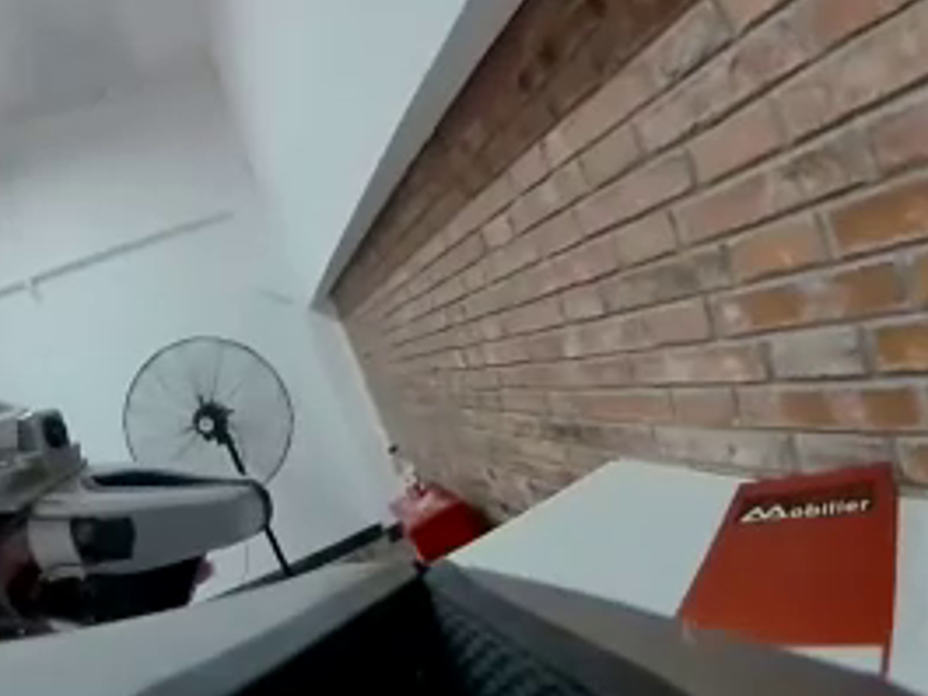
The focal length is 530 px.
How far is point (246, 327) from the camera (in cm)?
292.0
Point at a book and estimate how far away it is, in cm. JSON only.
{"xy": [803, 568], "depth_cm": 36.5}
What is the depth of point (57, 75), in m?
2.532
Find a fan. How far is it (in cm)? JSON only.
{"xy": [201, 400], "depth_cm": 237.3}
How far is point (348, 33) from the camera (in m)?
0.953
